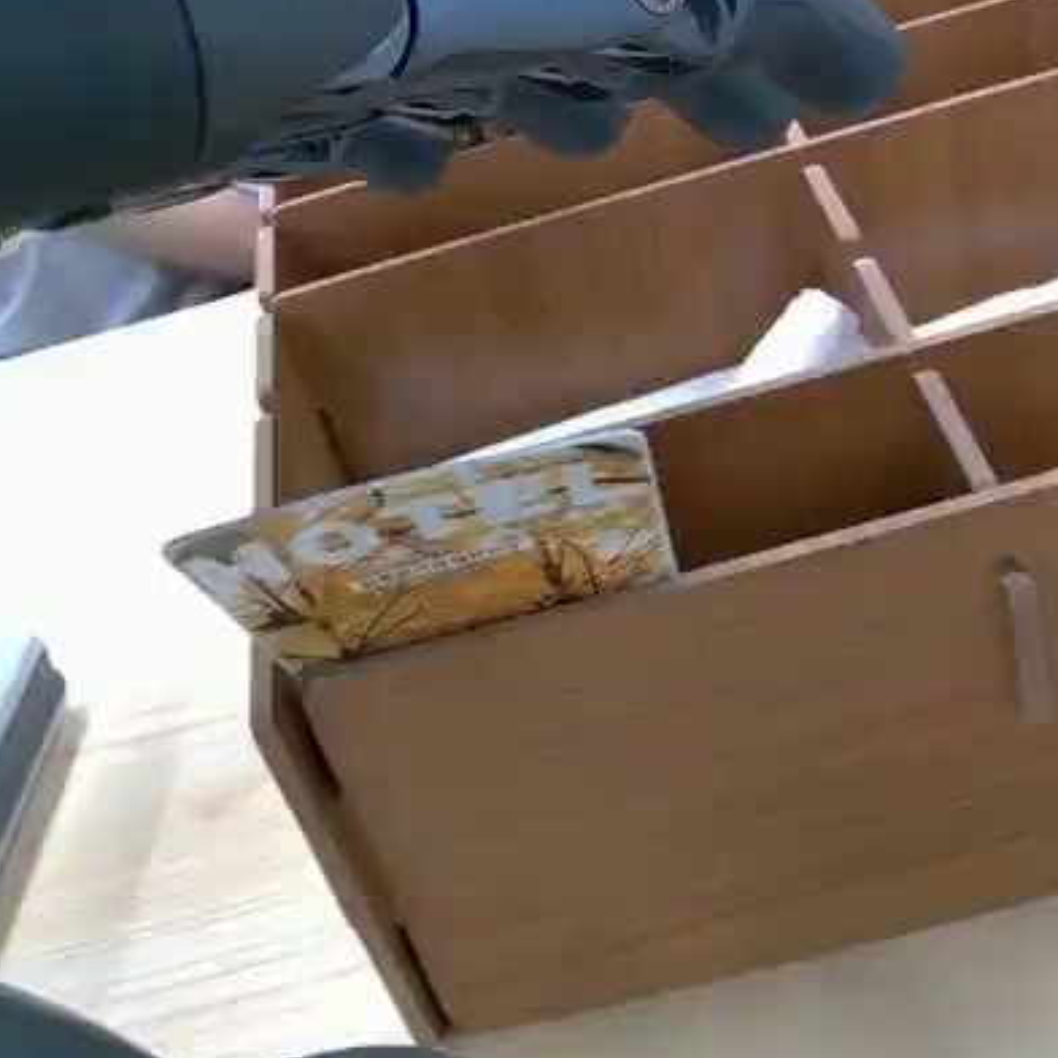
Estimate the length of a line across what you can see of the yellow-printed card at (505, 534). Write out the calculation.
True size ~ 4.9 cm
Opposite edges: (219, 604), (663, 496)
Size in pixels = sqrt((663 - 219)**2 + (604 - 496)**2) = 457 px
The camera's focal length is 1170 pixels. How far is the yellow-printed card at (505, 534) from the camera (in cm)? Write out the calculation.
Distance = focal length * true size / size in pixels = 1170 * 4.9 / 457 = 12.5 cm
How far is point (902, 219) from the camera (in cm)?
18.6
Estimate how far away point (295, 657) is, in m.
0.136
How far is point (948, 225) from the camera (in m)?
0.186
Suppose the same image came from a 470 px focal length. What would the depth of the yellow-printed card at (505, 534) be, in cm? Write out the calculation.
Distance = focal length * true size / size in pixels = 470 * 4.9 / 457 = 5.0 cm
